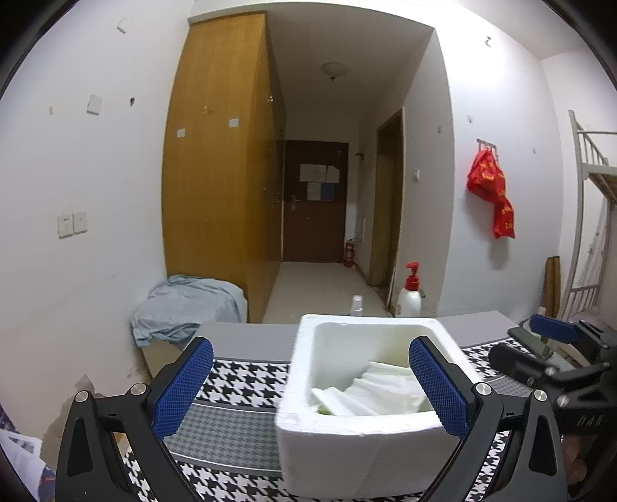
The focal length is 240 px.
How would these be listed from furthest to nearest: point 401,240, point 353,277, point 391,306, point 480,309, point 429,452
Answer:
point 353,277 > point 391,306 > point 401,240 > point 480,309 > point 429,452

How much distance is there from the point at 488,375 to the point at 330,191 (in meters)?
3.694

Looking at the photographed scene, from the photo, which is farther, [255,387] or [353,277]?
[353,277]

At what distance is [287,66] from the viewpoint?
1.873 metres

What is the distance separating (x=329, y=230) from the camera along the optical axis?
3.918 m

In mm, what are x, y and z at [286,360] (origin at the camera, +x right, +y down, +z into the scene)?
(-48, 183, 449)

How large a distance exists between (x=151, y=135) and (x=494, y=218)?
2286mm

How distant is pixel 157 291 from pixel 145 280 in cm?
11.3

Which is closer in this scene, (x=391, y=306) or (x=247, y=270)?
(x=247, y=270)

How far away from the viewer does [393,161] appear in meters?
2.475

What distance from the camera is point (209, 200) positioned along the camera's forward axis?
1.304m

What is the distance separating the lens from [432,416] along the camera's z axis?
13.3 cm

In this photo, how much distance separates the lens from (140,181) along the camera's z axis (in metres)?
1.021

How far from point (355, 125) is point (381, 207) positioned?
179.4 cm

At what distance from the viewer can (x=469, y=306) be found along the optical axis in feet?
4.740

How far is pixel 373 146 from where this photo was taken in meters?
2.766

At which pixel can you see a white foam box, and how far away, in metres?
(359, 440), 0.126 metres

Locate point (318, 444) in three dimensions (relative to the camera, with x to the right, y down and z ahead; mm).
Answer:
(5, 119, 130)
